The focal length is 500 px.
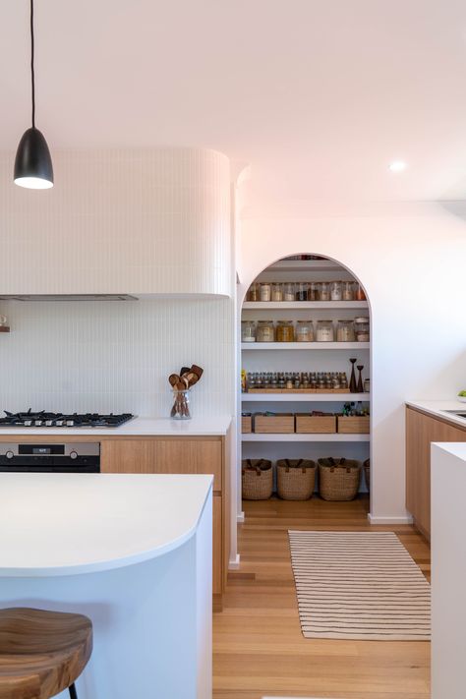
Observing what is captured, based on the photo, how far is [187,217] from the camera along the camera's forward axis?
9.73 ft

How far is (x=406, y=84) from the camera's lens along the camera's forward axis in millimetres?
2197

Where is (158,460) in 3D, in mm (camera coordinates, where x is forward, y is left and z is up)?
(2711, 402, -602)

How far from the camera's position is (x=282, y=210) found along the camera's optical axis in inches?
157

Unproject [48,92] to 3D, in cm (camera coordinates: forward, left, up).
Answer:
(227, 84, 116)

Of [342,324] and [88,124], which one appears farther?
[342,324]

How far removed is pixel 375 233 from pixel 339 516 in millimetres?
2319

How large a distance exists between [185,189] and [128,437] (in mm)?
1480

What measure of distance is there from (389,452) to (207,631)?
270 cm

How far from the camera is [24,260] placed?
9.84ft

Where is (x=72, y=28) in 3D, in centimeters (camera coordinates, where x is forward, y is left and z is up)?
(182, 58, 117)

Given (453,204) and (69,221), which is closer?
(69,221)

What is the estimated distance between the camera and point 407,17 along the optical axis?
176 cm

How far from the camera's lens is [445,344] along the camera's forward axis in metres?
3.97

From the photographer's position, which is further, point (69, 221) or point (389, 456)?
point (389, 456)

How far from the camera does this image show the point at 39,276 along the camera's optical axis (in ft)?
9.84

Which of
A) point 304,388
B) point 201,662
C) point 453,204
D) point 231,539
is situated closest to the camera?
point 201,662

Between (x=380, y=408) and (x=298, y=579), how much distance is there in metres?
1.55

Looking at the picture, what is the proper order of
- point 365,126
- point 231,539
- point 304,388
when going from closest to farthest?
point 365,126 < point 231,539 < point 304,388

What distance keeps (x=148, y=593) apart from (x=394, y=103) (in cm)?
231

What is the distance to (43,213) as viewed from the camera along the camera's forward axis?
9.81 ft

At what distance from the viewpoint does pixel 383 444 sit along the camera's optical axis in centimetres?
397

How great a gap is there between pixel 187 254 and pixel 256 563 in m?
2.01
